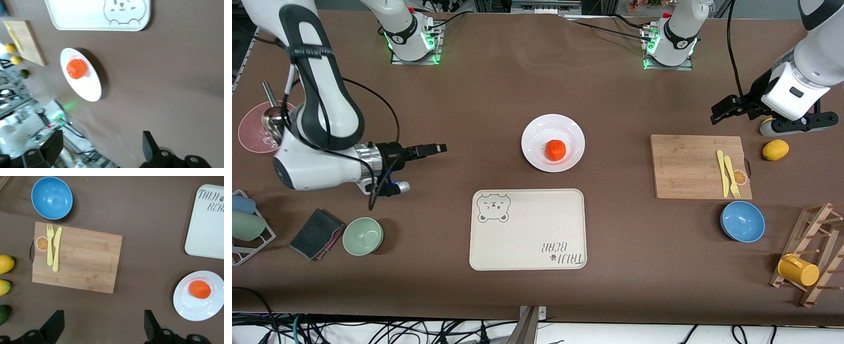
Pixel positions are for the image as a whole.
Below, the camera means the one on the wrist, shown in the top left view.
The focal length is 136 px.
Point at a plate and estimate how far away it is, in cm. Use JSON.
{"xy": [90, 90], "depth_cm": 54.8}
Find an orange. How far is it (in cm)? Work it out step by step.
Pixel: (77, 68)
Opposite edges: (67, 72), (86, 63)
Span in the image = sqrt((86 - 67)^2 + (72 - 63)^2) = 21 px
Physical span: about 7.2 cm
Depth = focal length * physical span / span in the image = 136 * 7.2 / 21 = 46.6 cm
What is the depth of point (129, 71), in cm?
38.5
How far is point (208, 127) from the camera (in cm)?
31.2
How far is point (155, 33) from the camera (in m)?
0.284
